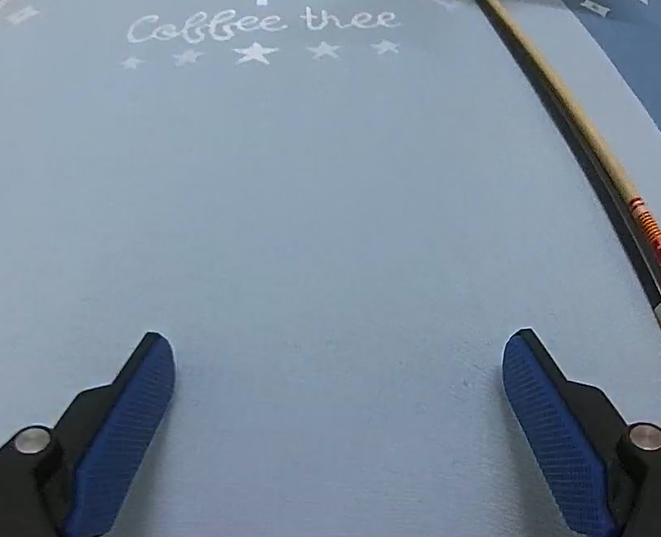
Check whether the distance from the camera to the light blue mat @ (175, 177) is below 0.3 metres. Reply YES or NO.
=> YES
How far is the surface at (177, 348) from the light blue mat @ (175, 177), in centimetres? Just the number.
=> 6.1
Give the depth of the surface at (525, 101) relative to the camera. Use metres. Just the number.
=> 0.186
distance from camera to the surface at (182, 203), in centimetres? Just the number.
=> 15.2
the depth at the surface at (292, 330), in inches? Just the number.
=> 5.2
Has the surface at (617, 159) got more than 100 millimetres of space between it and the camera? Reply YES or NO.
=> YES
